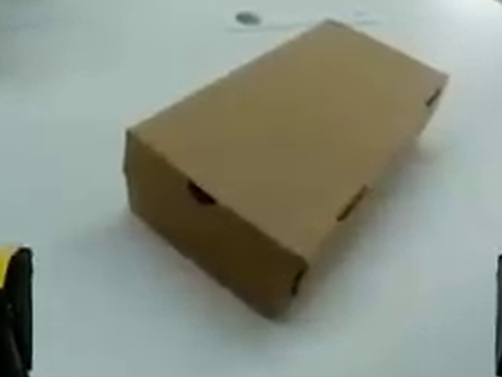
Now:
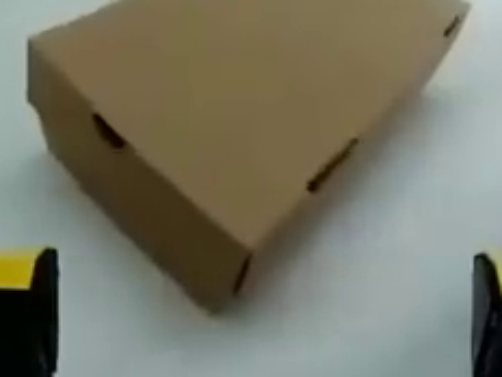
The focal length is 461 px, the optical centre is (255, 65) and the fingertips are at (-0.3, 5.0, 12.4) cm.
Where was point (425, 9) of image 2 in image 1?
[412, 85]
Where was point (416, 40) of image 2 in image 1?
[406, 109]
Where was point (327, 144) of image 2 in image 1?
[348, 188]
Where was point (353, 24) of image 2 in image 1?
[359, 105]
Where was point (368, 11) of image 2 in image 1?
[370, 93]
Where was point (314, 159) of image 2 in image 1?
[340, 199]
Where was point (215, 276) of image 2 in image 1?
[274, 289]
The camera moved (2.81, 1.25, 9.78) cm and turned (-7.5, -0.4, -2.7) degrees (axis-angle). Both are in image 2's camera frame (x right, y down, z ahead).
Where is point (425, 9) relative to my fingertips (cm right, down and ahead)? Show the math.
Match in image 1: (412, 85)
Lens distortion: too large to triangulate
Estimated depth ≈ 32.7 cm
Right of the camera ≈ 12.7 cm
Down from the camera ≈ -4.2 cm
Offset = (right, down, depth) - fingertips = (12.7, -4.2, 32.7) - (-0.3, 5.0, 12.4) = (13.0, -9.2, 20.3) cm
Is that point where the fingertips would close? no
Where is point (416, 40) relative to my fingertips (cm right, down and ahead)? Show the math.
Match in image 1: (406, 109)
Lens distortion: too large to triangulate
Estimated depth ≈ 29.3 cm
Right of the camera ≈ 10.7 cm
Down from the camera ≈ -1.7 cm
Offset = (right, down, depth) - fingertips = (10.7, -1.7, 29.3) - (-0.3, 5.0, 12.4) = (11.0, -6.7, 16.9) cm
Is that point where the fingertips would close? no
